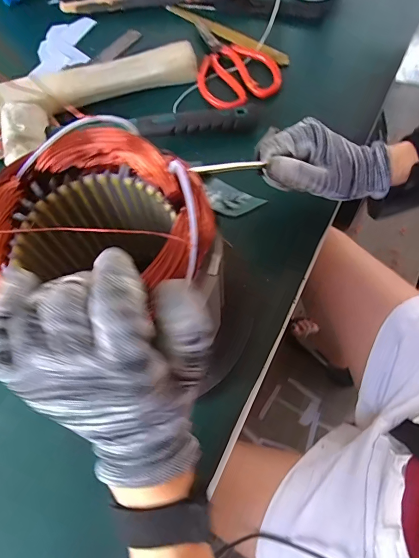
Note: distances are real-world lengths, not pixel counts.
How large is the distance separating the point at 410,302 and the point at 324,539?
1.058ft

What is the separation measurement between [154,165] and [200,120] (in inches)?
9.16

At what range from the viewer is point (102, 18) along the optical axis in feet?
1.75

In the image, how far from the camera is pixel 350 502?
426 mm

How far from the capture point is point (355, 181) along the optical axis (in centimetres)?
33.2

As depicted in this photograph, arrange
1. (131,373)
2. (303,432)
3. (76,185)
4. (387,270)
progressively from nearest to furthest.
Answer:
(131,373) < (76,185) < (387,270) < (303,432)

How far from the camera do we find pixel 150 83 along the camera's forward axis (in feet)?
1.56

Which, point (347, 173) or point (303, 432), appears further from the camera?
point (303, 432)

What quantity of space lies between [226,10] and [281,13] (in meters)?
0.07

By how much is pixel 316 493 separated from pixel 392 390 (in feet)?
0.56

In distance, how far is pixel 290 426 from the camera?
3.233 feet

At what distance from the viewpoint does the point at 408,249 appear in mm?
1135

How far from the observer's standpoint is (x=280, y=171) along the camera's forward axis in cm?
31.0

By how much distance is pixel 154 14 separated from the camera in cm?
53.1

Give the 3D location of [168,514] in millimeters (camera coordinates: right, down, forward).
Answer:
(-23, 135, 204)

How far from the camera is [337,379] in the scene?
1.00 metres

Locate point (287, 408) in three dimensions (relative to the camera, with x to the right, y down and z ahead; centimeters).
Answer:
(22.0, 36.4, 99.8)

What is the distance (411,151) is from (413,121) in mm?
1320

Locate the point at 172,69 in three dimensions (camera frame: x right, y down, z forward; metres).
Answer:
(-0.044, -0.253, 0.463)

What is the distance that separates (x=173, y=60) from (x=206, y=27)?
9.9cm

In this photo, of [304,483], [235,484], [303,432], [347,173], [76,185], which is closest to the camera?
[76,185]

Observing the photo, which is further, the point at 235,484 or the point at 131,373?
the point at 235,484

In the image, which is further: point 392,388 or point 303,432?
point 303,432
